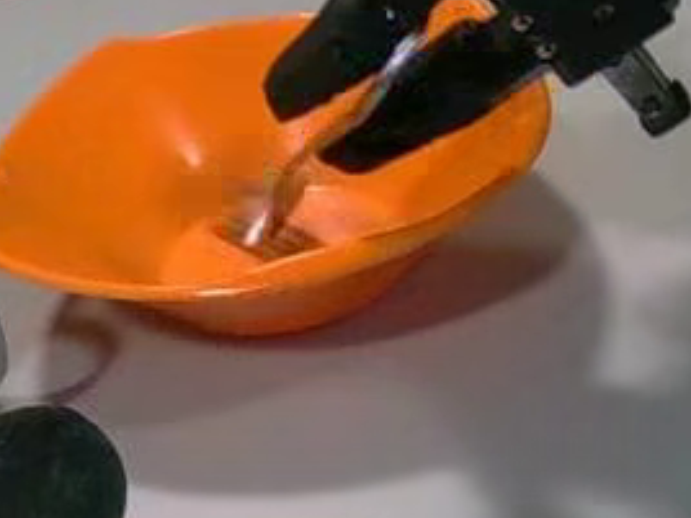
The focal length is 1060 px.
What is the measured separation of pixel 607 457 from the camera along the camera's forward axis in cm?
27.4

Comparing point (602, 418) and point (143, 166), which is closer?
point (602, 418)

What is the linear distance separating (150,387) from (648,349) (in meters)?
0.151

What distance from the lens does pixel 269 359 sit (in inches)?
13.02

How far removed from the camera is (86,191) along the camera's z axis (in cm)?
37.7

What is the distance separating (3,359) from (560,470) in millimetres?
162

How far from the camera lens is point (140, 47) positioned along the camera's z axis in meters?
0.416

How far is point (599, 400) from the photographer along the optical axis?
29.3 cm

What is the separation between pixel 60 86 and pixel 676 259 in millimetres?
227

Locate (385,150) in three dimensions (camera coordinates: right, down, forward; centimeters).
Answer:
(1.1, -2.9, 29.9)

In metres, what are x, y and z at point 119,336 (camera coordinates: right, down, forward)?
(-0.074, 0.026, 0.350)

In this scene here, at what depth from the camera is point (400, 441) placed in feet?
0.962

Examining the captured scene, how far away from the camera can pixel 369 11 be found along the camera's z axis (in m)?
0.272

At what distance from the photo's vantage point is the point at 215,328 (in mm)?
331

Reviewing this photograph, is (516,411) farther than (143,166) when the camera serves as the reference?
No

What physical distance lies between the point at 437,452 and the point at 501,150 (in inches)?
3.84
